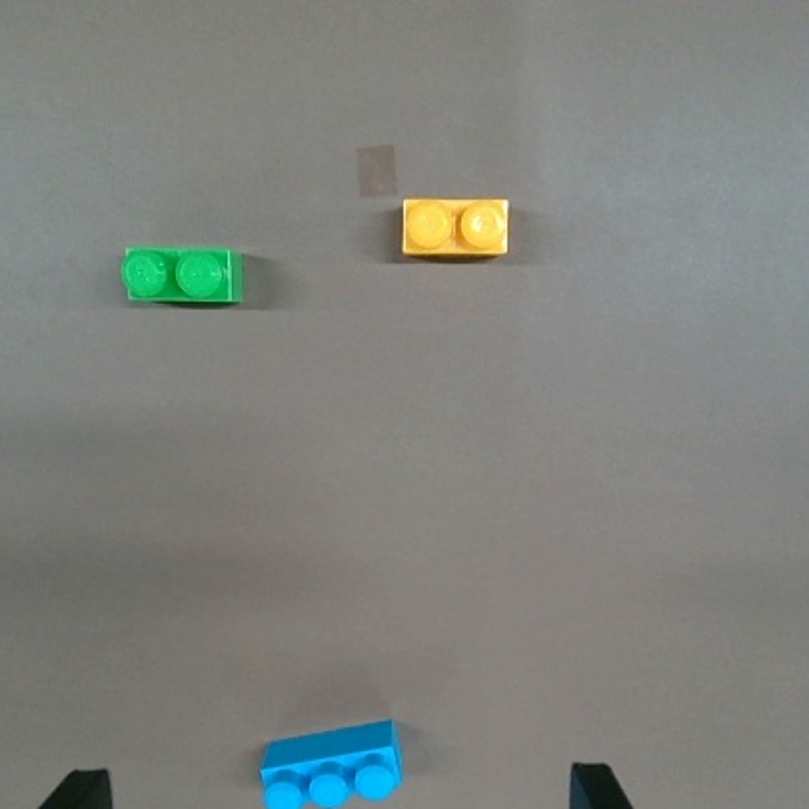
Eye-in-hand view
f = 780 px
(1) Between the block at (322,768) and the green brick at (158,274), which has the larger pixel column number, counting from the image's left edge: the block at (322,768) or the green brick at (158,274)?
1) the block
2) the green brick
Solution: 1) the block
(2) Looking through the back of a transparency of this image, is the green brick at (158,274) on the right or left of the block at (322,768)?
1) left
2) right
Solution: 2) right
